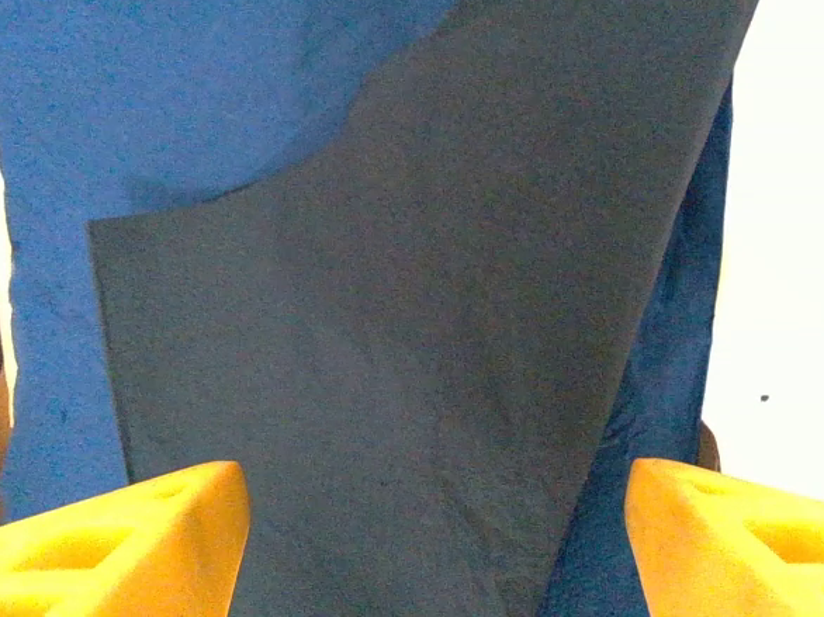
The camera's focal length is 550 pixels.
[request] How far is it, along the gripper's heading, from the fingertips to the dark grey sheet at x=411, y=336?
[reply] approx. 5 cm
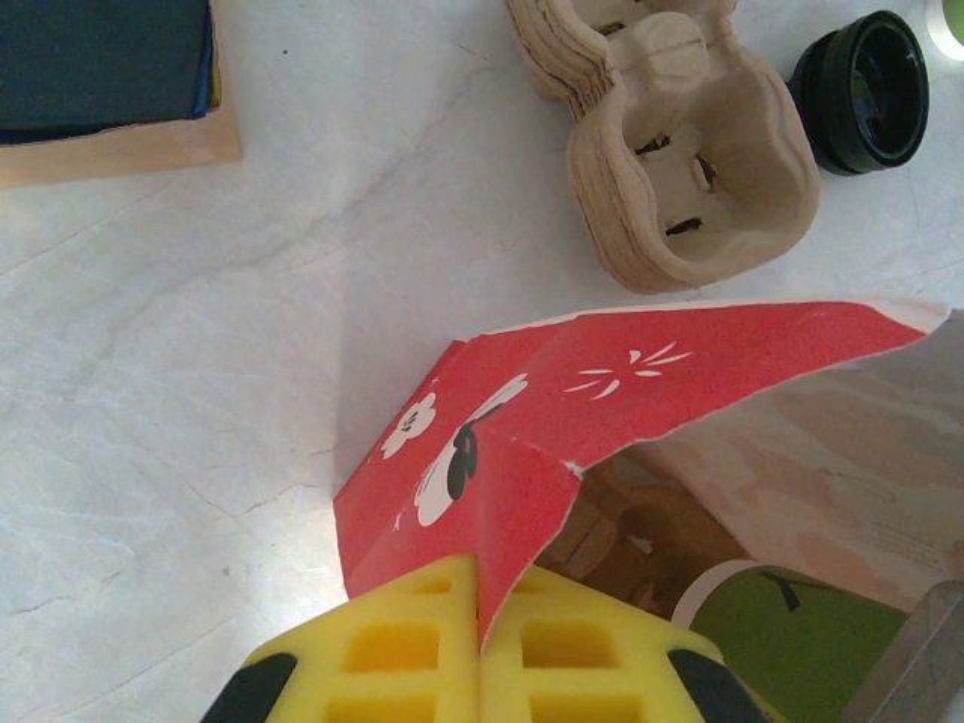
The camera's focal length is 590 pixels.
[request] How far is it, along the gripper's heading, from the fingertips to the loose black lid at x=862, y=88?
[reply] approx. 34 cm
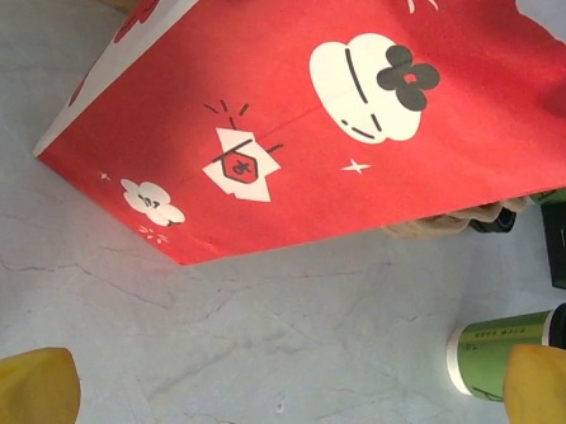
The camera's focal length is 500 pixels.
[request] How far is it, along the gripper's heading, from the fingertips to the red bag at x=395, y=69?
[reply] approx. 7 cm
